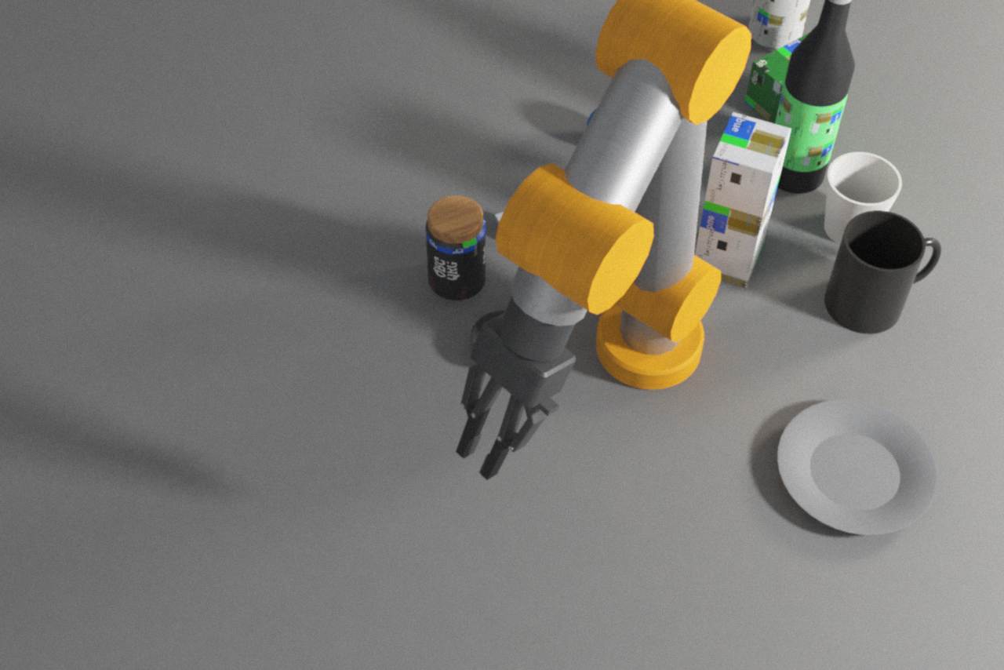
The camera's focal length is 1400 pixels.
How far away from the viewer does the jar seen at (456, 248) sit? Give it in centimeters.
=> 159cm
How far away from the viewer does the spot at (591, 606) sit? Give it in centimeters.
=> 143cm
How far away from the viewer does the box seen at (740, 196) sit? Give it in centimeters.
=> 157cm
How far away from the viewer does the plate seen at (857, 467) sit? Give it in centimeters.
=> 153cm
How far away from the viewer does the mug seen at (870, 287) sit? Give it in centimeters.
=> 158cm
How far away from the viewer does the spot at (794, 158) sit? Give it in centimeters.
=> 173cm
